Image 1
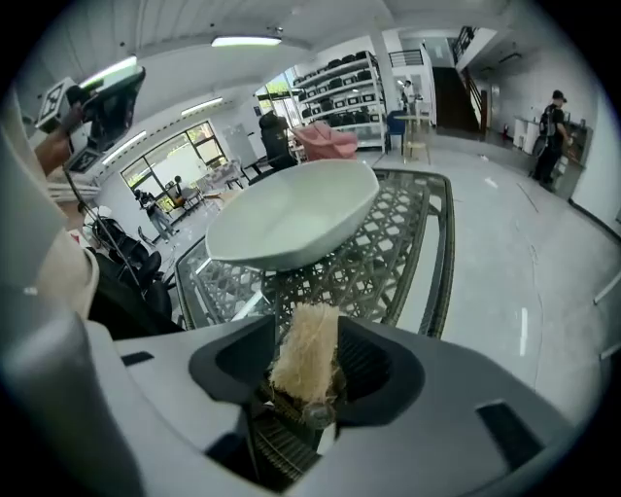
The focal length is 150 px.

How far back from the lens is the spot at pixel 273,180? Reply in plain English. Somewhere near 354 mm.
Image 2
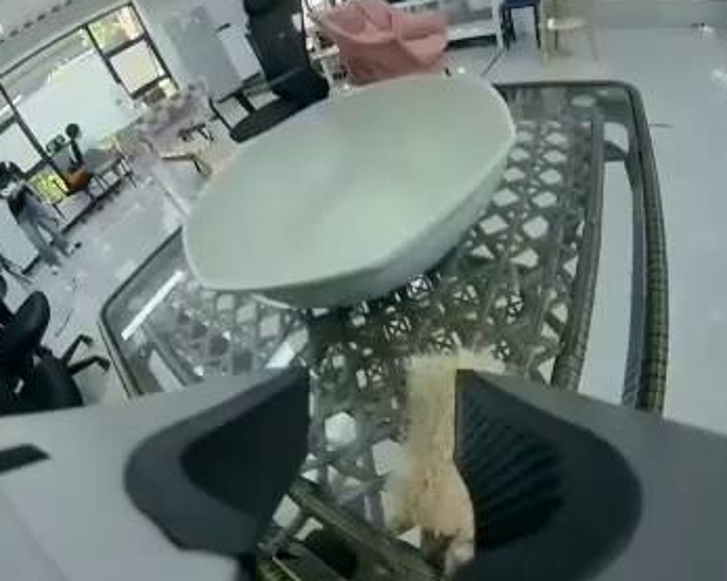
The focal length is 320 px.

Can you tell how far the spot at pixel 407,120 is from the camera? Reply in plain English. Close to 344 mm.
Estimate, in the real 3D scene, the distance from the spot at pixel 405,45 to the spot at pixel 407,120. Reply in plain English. ~1549 mm
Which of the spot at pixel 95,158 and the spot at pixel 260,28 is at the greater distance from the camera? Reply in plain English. That would be the spot at pixel 95,158.
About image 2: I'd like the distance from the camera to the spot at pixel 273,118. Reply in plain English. Approximately 1468 mm.
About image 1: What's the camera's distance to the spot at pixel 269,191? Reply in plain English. That's 353 mm.
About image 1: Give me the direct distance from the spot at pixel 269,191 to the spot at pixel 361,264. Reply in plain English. The distance is about 282 mm.
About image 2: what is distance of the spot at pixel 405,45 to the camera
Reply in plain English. Around 1392 mm.
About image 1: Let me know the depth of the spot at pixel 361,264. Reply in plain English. Estimated at 226 mm.
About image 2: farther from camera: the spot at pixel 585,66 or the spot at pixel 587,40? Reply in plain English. The spot at pixel 587,40 is more distant.
